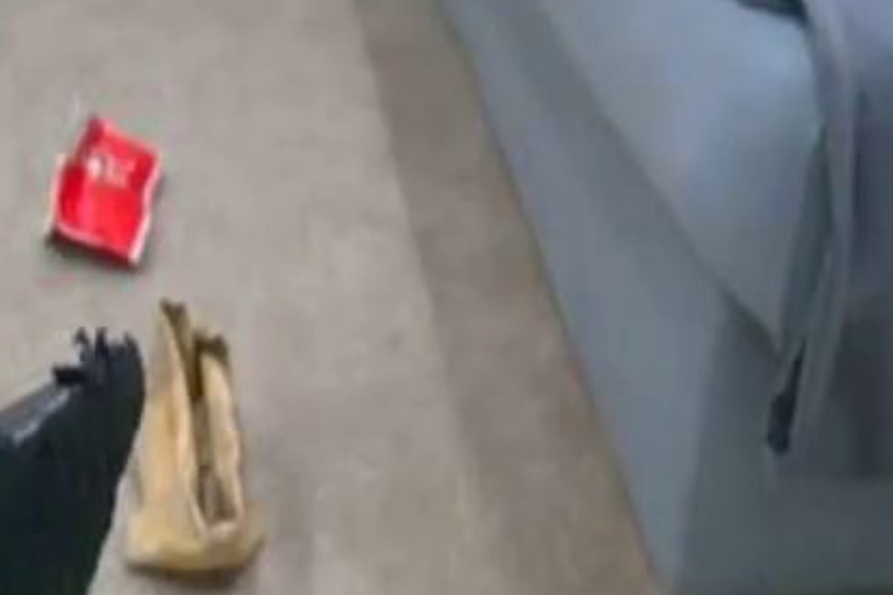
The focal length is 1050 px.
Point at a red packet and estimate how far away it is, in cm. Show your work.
Position in the image: (104, 187)
Endpoints: (56, 170), (152, 203)
Size in pixels = sqrt((152 - 56)**2 + (203 - 170)**2) = 102 px
Real size ~ 8.7 cm
Distance from the camera = focal length * real size / size in pixels = 1050 * 8.7 / 102 = 89.6 cm
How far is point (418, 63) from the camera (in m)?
1.303
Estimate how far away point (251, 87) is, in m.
1.214
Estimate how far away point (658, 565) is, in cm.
69.9
